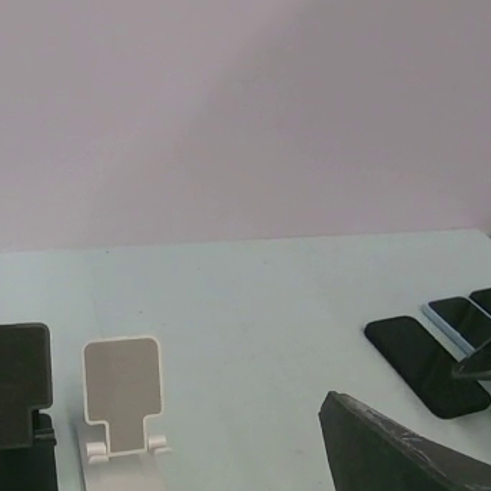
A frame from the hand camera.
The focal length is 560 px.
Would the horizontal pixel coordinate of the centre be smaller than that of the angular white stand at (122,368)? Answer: no
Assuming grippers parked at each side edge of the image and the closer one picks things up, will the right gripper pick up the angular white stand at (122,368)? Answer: no
